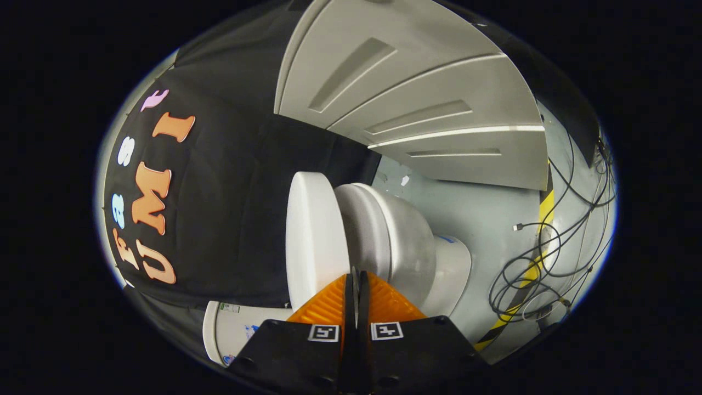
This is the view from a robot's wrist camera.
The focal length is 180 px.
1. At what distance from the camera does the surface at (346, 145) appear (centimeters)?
93.6 cm
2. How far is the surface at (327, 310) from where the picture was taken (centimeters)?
9.2 cm
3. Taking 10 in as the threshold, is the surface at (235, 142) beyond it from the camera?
Yes
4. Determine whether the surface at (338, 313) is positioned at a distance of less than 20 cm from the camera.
Yes
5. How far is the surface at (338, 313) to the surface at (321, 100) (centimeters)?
29.8 cm
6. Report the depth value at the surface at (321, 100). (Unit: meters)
0.229 m
